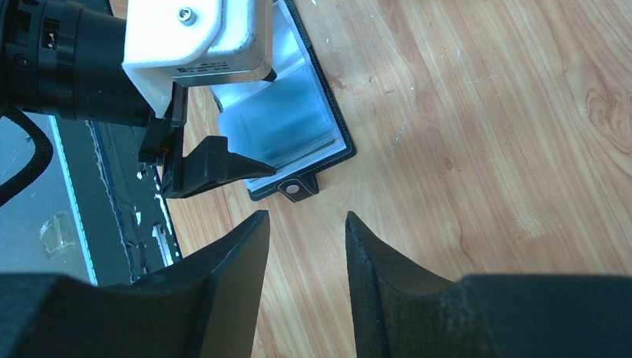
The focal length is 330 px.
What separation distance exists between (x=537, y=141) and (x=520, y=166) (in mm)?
20

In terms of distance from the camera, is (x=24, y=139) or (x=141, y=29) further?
(x=24, y=139)

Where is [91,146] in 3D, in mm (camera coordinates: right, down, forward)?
(-253, -36, 372)

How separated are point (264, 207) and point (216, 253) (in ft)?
0.672

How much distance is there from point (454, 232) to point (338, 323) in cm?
11.9

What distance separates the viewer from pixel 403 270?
0.269 feet

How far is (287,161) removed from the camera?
27.7 cm

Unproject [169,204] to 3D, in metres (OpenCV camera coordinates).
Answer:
(-0.148, 0.026, 0.335)

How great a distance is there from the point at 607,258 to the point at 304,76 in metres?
0.245

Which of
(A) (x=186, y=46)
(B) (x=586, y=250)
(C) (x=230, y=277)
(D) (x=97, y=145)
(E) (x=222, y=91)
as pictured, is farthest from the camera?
(D) (x=97, y=145)

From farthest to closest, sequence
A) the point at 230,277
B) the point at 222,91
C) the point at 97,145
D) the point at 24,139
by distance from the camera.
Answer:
the point at 24,139, the point at 97,145, the point at 222,91, the point at 230,277

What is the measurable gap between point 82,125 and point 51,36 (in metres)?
0.270

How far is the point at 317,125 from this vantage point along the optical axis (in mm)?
265

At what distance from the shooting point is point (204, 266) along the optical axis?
0.084 metres

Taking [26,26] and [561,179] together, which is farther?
[561,179]

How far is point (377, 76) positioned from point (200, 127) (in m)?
0.175

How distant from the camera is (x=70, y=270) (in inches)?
15.08

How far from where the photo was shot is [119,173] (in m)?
0.360

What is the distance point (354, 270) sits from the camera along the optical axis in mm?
101

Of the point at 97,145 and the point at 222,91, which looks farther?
the point at 97,145

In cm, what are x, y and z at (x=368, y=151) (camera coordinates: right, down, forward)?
(4.2, -2.2, 26.5)

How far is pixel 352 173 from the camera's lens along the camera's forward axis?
0.269 m

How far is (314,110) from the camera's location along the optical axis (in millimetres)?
266
